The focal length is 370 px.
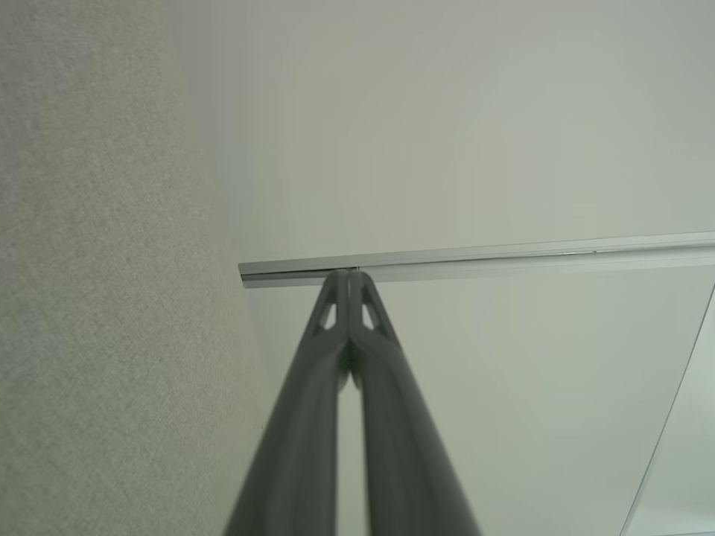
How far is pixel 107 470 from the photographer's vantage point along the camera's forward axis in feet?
0.658

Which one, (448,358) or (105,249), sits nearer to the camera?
(105,249)

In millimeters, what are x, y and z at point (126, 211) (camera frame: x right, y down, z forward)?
(-149, -36, 231)

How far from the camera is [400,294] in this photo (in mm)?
746

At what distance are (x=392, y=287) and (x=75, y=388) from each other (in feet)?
1.963

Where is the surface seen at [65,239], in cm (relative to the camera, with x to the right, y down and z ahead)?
(-15.1, -1.5, 18.4)

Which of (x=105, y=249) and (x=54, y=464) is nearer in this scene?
(x=54, y=464)

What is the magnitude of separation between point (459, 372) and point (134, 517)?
695 millimetres

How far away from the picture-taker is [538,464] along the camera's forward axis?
0.876m

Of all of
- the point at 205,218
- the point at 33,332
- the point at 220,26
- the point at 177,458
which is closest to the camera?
the point at 33,332

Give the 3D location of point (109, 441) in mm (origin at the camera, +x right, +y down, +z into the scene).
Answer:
(-140, 98, 202)

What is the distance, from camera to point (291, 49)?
0.575 m

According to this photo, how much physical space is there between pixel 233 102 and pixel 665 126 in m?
0.727

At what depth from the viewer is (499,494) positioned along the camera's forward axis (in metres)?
0.920

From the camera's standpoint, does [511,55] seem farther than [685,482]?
No

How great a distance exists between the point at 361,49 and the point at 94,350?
22.31 inches

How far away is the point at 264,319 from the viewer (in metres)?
0.803

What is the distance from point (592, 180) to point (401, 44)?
399mm

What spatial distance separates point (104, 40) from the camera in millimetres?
222

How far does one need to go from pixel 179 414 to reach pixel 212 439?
6.2cm

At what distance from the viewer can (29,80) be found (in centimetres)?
16.8

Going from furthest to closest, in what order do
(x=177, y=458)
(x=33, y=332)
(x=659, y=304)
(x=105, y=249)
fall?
(x=659, y=304) > (x=177, y=458) > (x=105, y=249) > (x=33, y=332)

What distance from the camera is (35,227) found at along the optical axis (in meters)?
0.168
